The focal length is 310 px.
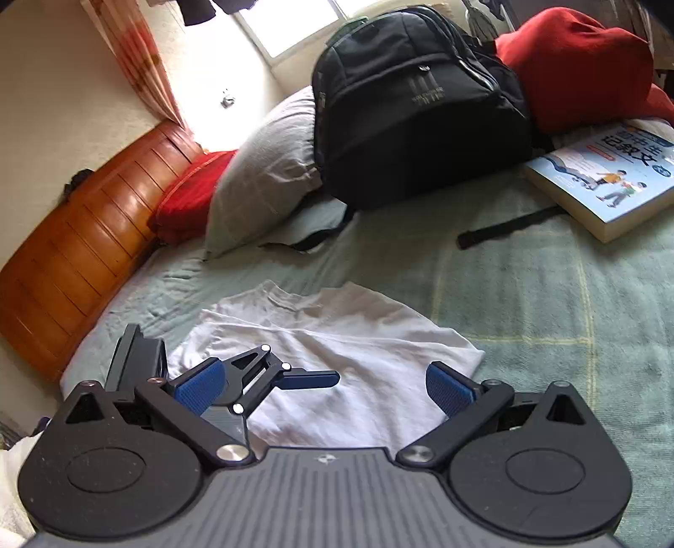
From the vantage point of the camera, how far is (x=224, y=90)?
1845mm

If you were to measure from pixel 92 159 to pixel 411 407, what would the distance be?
1.787 metres

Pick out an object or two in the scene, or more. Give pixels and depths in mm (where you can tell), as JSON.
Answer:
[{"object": "black strap", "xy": [506, 229], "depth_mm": 321}, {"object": "big black backpack", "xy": [421, 109], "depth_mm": 318}, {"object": "grey pillow", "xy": [261, 176], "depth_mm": 645}, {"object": "brown wooden headboard", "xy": [79, 235], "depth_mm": 1120}, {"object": "red cushion", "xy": [577, 64]}, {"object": "thick book", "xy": [611, 181]}]

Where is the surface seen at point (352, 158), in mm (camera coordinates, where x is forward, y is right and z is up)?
(393, 34, 176)

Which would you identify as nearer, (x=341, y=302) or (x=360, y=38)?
(x=341, y=302)

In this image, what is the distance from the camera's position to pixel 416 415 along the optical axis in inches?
8.55

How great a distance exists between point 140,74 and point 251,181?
4.720ft

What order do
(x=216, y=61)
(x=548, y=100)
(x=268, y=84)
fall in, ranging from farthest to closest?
(x=268, y=84), (x=216, y=61), (x=548, y=100)

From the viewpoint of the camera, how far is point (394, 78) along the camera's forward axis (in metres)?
0.362

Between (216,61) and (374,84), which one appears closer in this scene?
(374,84)

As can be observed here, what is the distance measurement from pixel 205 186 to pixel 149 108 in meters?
0.944

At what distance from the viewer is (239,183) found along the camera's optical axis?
0.702 m

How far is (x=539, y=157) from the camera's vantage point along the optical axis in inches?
13.54

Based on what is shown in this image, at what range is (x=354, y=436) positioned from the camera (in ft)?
0.754

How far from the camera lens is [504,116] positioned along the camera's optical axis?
290 millimetres

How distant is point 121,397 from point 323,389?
0.226 m

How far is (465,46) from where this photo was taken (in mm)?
326

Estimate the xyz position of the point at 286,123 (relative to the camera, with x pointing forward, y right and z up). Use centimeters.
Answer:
(71.9, -10.4, 42.7)
